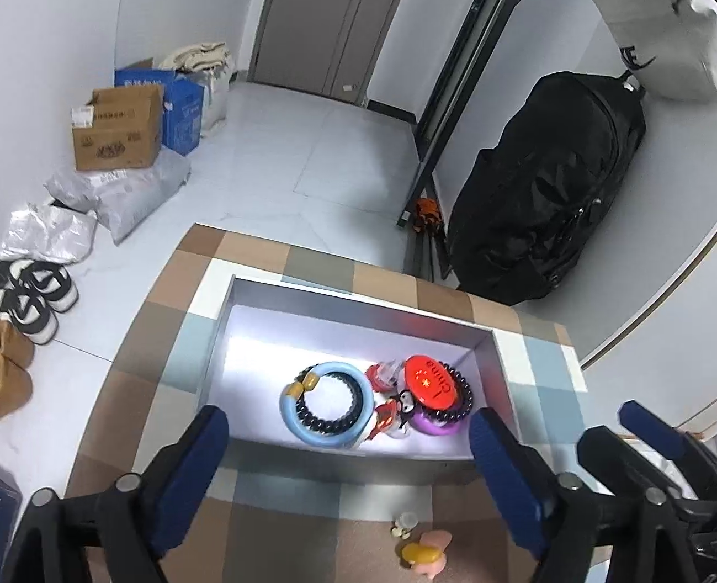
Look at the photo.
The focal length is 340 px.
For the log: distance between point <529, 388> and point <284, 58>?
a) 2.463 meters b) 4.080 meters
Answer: a) 2.463 meters
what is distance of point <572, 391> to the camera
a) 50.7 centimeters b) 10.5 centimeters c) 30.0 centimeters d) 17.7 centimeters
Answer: c) 30.0 centimeters
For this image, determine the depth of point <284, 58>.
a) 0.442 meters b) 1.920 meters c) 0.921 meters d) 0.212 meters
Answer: b) 1.920 meters
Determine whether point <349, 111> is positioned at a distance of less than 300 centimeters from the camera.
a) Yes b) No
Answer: a) Yes
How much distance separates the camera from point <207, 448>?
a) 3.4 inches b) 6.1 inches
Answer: a) 3.4 inches
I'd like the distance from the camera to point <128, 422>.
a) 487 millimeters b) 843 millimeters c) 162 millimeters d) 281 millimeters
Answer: c) 162 millimeters
